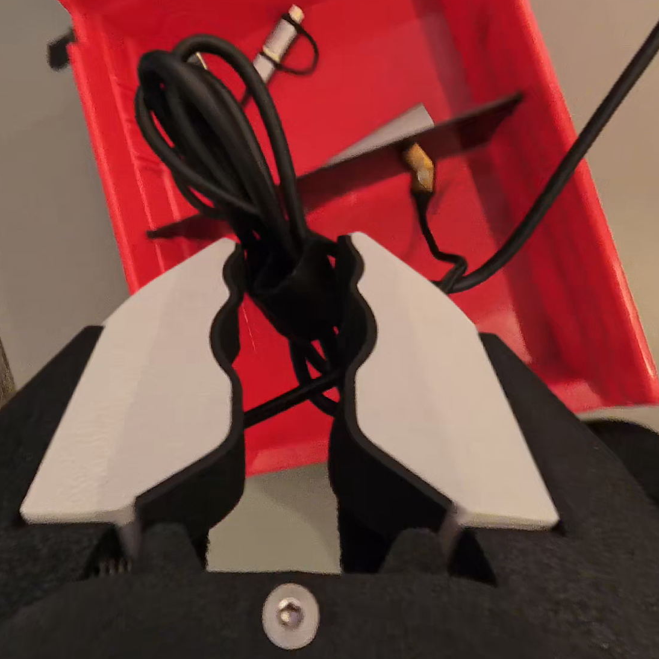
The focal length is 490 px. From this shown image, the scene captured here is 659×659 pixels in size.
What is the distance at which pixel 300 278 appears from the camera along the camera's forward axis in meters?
0.123

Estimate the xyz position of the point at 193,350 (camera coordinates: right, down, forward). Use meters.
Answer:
(-0.025, 0.003, 0.087)

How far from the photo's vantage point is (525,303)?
0.294m

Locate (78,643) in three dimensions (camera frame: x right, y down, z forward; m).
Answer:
(-0.025, 0.030, 0.049)

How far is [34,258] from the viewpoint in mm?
376

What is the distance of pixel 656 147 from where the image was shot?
0.886 ft

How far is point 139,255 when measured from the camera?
0.247 metres

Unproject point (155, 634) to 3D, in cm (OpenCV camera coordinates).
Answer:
(-1.8, 2.9, 5.1)

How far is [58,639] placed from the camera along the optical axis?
0.162 ft

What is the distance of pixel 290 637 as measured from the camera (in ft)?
0.174

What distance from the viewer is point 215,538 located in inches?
14.33

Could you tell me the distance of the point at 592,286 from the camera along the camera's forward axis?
212 millimetres
